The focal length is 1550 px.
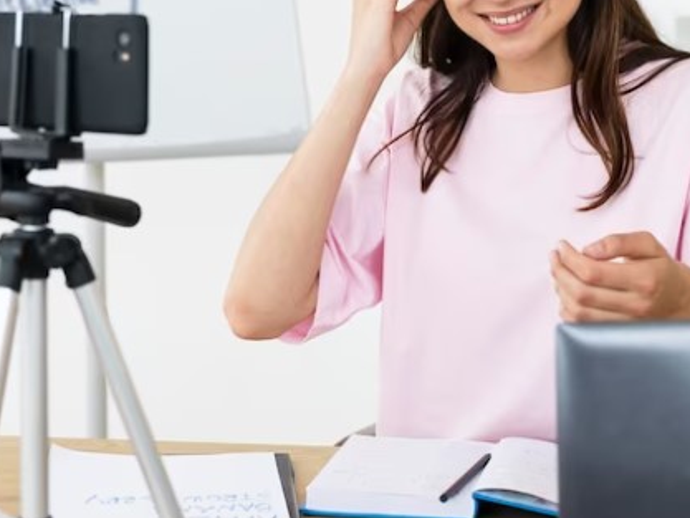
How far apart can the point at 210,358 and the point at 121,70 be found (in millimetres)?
2488

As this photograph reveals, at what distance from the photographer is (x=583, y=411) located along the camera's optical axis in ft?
3.30

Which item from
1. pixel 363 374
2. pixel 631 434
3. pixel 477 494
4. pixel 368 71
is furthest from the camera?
pixel 363 374

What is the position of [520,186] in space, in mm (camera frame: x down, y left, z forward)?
(-90, -217, 1916)

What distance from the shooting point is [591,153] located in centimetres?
190

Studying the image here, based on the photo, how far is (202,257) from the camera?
3418 mm

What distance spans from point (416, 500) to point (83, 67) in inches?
22.2

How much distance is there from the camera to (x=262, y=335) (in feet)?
6.19

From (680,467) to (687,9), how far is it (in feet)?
7.17

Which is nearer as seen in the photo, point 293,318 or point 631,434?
point 631,434

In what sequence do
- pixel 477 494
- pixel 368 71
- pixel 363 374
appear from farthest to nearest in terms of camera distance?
pixel 363 374 → pixel 368 71 → pixel 477 494

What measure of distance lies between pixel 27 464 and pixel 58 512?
0.31 metres

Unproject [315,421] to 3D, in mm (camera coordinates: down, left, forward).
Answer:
(362, 67, 3489)

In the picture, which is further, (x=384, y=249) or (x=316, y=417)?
(x=316, y=417)

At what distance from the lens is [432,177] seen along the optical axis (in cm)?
194

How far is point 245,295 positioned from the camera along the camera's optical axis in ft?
6.05

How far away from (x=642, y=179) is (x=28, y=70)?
1025 millimetres

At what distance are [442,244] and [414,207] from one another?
0.06m

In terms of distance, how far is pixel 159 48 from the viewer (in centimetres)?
267

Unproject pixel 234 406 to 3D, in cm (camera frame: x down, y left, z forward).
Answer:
(33, 25, 350)

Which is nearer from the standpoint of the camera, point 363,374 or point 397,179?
point 397,179

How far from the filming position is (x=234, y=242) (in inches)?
134

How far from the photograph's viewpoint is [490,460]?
1.51 metres
